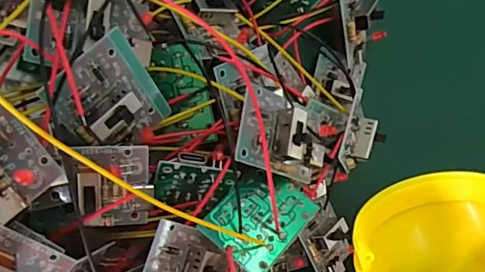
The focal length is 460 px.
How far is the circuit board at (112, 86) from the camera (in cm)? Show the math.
Edge pixels: (58, 135), (150, 75)
Actual size ~ 3.3 cm
Size in pixels = sqrt((150 - 58)**2 + (135 - 75)**2) = 110 px
Distance = focal length * actual size / size in pixels = 460 * 3.3 / 110 = 13.8 cm
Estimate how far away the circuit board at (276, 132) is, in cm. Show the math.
Edge pixels: (239, 120), (323, 148)
Actual size ~ 2.9 cm
Size in pixels = sqrt((323 - 239)**2 + (148 - 120)**2) = 89 px
Distance = focal length * actual size / size in pixels = 460 * 2.9 / 89 = 15.0 cm
